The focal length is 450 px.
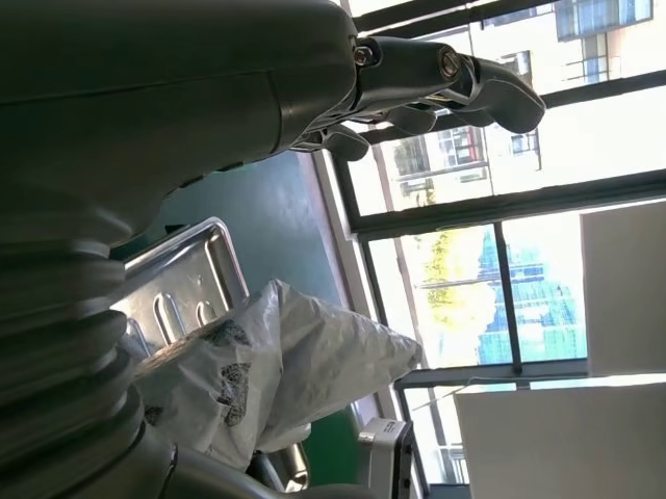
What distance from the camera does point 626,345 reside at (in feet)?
6.398

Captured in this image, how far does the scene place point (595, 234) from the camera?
1847 millimetres

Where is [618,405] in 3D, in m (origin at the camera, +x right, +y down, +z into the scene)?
(1.411, 0.776, 2.097)

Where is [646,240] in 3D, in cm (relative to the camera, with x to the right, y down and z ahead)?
(132.0, -3.7, 177.3)

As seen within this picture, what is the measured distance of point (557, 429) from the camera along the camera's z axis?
2.239 metres

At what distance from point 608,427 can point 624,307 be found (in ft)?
2.263

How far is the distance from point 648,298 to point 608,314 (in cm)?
17.8

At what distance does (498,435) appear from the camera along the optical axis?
2.370 metres

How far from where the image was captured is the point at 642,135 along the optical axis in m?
1.803

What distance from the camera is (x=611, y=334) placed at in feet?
6.422

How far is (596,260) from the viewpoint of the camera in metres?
1.878

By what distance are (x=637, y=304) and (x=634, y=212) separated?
42.1 centimetres

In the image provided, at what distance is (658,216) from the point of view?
68.07 inches

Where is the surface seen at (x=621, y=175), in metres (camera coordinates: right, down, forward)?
(1.280, -0.330, 1.876)

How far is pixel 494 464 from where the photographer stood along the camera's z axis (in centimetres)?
242.1
